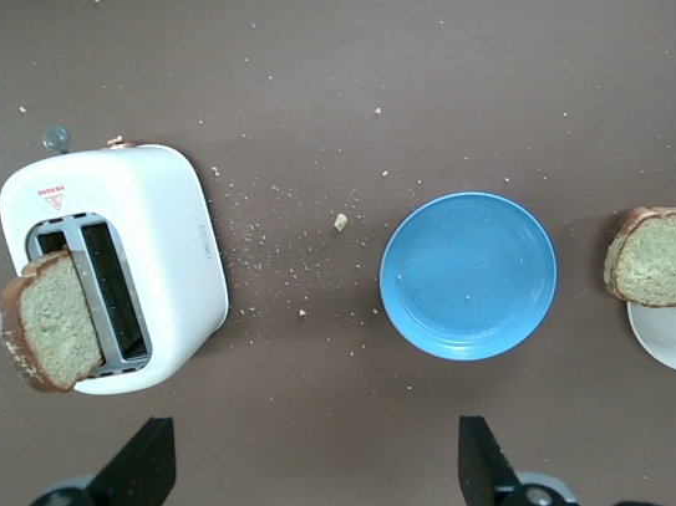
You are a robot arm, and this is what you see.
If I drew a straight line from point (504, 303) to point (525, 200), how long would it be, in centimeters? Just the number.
12

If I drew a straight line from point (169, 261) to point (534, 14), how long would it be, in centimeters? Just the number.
44

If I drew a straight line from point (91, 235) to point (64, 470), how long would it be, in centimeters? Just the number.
42

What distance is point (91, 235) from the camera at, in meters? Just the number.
0.43

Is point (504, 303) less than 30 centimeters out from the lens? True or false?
false

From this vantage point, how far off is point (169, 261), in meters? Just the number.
0.44

